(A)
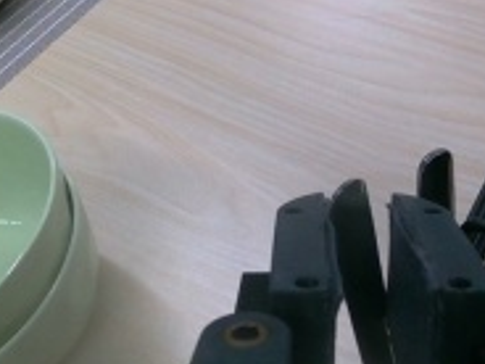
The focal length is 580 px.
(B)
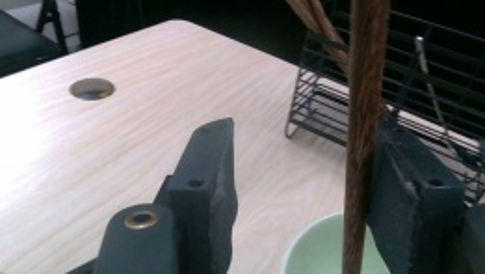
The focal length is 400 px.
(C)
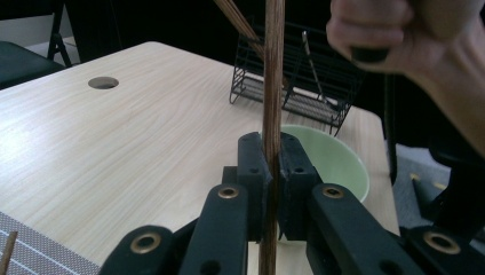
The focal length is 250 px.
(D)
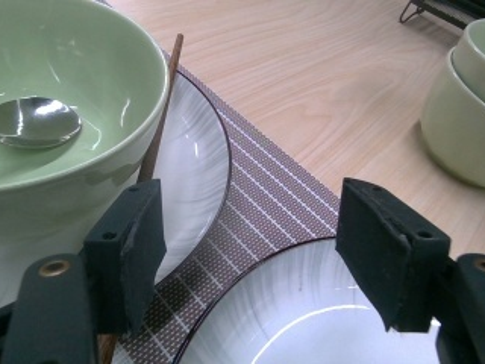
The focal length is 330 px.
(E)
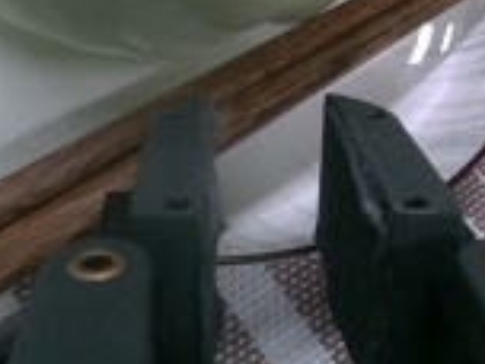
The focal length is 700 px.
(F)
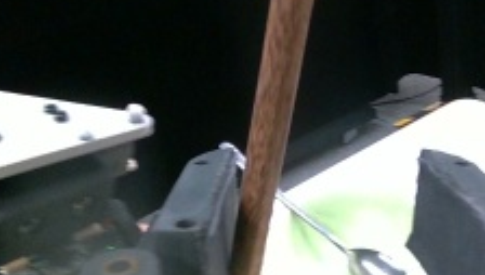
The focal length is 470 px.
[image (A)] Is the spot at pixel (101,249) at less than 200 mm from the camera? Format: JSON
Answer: {"estimate": false}
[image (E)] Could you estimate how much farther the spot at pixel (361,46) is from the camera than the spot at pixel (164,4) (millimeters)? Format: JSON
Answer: {"estimate_mm": 21}
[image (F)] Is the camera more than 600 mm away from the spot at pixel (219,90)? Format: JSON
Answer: {"estimate": true}
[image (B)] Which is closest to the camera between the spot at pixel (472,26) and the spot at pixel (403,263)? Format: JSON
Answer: {"estimate": "spot at pixel (403,263)"}
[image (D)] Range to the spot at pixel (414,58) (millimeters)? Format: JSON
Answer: {"estimate_mm": 386}
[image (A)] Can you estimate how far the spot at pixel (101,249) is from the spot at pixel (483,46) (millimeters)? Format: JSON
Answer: {"estimate_mm": 249}
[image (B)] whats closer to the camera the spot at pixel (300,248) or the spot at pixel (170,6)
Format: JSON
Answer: {"estimate": "spot at pixel (300,248)"}
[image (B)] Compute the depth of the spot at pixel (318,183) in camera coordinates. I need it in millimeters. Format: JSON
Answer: {"estimate_mm": 402}
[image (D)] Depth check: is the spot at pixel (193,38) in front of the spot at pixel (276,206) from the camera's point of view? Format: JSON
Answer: {"estimate": false}
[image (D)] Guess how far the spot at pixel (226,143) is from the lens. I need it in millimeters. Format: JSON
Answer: {"estimate_mm": 179}
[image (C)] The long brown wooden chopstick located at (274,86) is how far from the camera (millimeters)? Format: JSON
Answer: {"estimate_mm": 89}
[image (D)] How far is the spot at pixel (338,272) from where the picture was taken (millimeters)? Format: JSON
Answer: {"estimate_mm": 152}
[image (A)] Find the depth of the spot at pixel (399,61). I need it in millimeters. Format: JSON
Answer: {"estimate_mm": 339}
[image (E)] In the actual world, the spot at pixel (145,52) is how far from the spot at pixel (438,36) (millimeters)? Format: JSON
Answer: {"estimate_mm": 89}
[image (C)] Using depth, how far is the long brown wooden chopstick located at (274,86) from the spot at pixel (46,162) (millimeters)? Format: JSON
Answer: {"estimate_mm": 319}
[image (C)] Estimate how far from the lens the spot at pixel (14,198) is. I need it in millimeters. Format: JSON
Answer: {"estimate_mm": 248}
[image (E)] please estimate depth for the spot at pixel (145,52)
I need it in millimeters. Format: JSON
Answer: {"estimate_mm": 110}
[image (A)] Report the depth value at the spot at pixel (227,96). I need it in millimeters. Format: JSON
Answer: {"estimate_mm": 351}
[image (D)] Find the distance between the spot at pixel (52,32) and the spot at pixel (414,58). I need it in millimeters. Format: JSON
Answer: {"estimate_mm": 375}
